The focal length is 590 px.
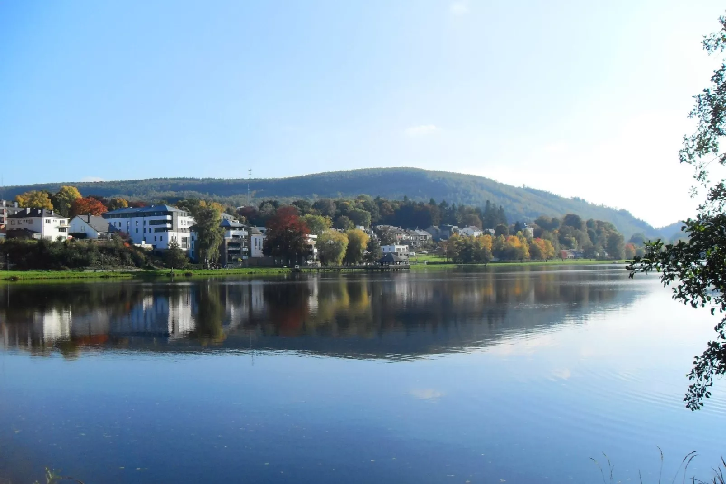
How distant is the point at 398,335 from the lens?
2261 cm

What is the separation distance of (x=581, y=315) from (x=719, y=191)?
2022 cm

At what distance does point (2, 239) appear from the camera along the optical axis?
72.9 m

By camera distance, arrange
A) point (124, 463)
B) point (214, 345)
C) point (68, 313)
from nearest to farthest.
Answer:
point (124, 463)
point (214, 345)
point (68, 313)

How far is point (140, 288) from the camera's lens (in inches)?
2009

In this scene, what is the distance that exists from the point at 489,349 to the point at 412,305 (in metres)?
15.1

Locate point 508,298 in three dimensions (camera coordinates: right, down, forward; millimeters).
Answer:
(9619, 3713, 38969)

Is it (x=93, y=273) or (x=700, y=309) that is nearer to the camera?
(x=700, y=309)

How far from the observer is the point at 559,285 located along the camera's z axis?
174 ft

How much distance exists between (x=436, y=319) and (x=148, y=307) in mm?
16722

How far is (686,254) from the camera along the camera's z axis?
7055mm

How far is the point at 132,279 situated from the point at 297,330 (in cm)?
4963

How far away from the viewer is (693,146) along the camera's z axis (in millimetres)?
11805

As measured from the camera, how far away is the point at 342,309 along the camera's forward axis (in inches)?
1276

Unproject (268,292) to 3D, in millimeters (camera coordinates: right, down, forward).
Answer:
(-7276, 3907, 45375)

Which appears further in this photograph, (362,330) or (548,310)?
(548,310)

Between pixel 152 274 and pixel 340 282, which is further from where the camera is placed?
pixel 152 274

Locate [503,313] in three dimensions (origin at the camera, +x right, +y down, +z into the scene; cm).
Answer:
(712, 362, 2986)

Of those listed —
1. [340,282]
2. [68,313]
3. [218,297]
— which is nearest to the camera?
[68,313]

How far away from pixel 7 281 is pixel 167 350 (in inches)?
1875

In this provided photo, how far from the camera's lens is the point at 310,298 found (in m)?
40.1

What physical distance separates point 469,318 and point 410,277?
151 feet

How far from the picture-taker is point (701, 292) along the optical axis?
279 inches
